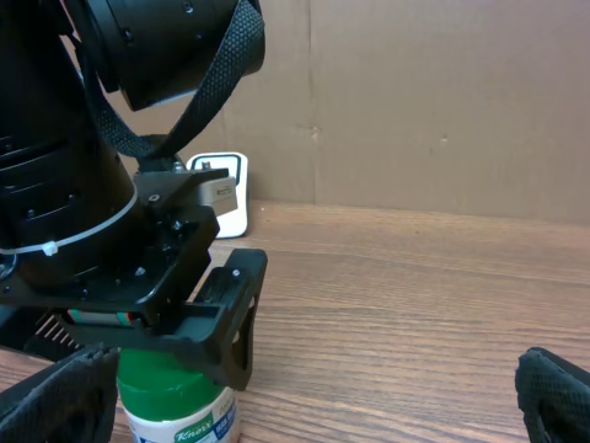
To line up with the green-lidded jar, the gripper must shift left.
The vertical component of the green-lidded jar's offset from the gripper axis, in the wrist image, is 10.8 cm down.
